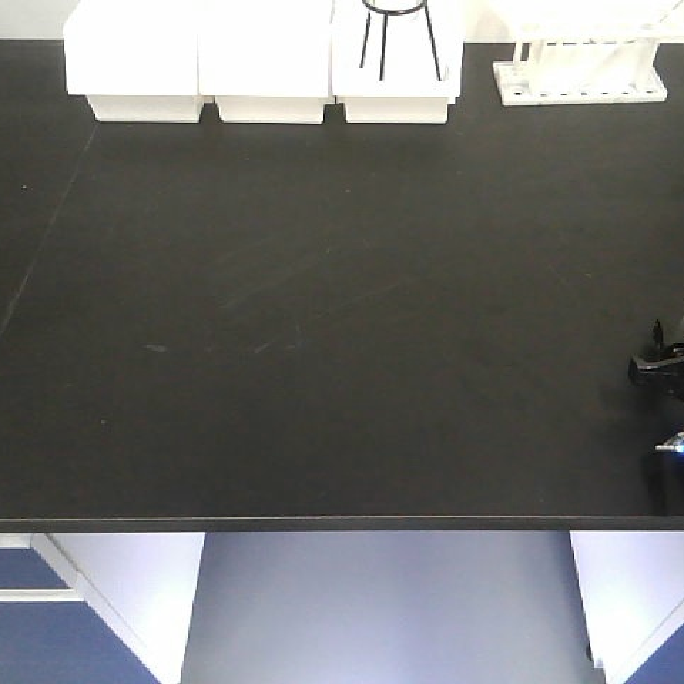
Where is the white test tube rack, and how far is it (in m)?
(580, 52), 0.921 m
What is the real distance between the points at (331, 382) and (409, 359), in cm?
7.6
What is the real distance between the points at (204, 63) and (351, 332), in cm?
41.7
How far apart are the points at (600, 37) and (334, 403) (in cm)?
59.6
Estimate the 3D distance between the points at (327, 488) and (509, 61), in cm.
67.6
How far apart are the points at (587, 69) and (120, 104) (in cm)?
60.5
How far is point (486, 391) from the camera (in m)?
0.632
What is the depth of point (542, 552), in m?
1.335
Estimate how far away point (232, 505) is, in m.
0.561
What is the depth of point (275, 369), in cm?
65.0
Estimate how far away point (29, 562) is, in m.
0.683
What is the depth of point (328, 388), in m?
0.634
